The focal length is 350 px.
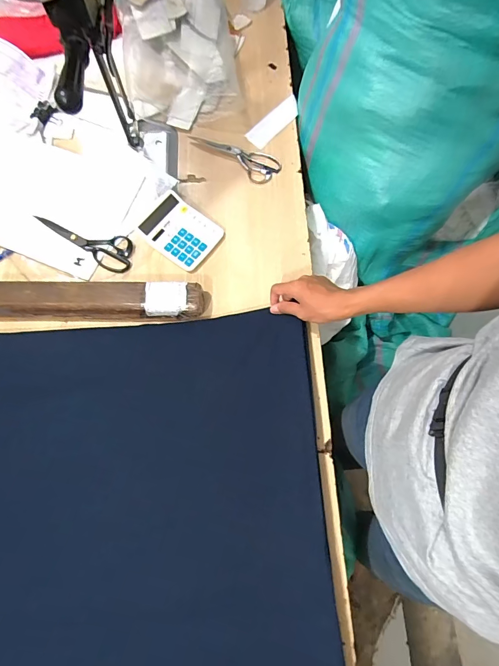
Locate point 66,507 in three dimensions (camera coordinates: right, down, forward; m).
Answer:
(-0.305, 0.292, 0.575)

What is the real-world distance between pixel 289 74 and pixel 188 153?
33.3 centimetres

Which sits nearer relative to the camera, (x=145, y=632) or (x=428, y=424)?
(x=428, y=424)

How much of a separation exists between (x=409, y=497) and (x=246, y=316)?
0.40 metres

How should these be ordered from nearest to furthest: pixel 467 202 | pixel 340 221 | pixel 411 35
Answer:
pixel 411 35, pixel 340 221, pixel 467 202

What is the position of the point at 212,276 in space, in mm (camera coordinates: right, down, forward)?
(-73, -109, 703)

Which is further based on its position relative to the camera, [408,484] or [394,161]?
[394,161]

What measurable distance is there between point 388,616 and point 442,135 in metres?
1.36

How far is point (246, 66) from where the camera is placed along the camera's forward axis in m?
0.95

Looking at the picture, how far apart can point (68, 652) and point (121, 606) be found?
8.3cm

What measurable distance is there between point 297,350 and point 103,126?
0.69m

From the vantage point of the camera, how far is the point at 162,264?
69.9 centimetres

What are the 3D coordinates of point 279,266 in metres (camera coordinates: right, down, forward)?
(0.061, -0.131, 0.716)

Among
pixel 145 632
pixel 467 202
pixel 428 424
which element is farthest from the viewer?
pixel 467 202

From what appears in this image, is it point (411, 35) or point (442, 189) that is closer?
point (411, 35)

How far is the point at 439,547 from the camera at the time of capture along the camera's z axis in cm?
35.3

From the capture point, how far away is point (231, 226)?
0.74m

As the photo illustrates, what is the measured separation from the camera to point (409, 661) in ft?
3.47

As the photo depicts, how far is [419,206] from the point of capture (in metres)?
0.75

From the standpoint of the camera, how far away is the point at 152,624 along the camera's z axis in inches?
20.29

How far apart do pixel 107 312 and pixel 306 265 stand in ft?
1.29

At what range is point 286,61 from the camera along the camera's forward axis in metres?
0.90

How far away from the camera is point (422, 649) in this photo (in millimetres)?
1075
